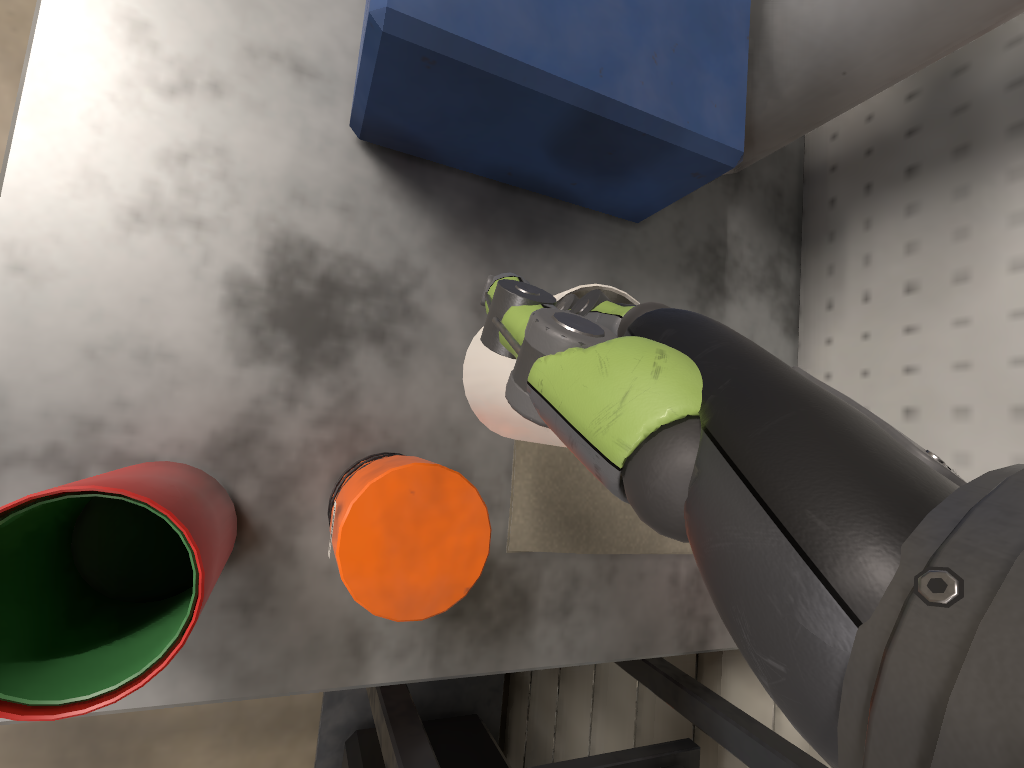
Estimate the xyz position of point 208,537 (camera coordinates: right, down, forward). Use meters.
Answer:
(-0.144, 0.073, 0.238)

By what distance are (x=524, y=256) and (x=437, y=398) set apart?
0.475 feet

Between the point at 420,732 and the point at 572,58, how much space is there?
57.7 centimetres

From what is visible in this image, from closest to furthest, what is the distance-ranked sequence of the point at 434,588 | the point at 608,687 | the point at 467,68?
1. the point at 434,588
2. the point at 467,68
3. the point at 608,687

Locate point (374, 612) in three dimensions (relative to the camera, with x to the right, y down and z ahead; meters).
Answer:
(-0.071, 0.117, 0.257)

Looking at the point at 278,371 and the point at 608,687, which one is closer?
the point at 278,371

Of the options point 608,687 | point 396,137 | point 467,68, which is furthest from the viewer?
point 608,687

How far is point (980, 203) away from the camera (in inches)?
16.41

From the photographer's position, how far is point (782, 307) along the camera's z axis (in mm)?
552

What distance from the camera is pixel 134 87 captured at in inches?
12.90

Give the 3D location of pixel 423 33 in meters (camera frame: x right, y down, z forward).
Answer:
(-0.048, -0.192, 0.274)

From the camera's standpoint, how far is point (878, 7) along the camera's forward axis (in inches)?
13.04

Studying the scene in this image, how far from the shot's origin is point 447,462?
0.39 m

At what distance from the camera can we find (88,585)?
29.3 cm

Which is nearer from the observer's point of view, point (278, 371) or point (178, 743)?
point (278, 371)

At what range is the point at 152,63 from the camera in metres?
0.33

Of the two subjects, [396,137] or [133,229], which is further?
[396,137]

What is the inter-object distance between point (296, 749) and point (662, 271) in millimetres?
1283

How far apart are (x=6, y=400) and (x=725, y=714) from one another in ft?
2.32

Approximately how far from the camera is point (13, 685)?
19.9 cm

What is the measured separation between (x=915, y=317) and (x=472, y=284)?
39.8 cm

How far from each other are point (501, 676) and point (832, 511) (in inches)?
51.01

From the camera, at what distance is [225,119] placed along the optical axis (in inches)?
13.68
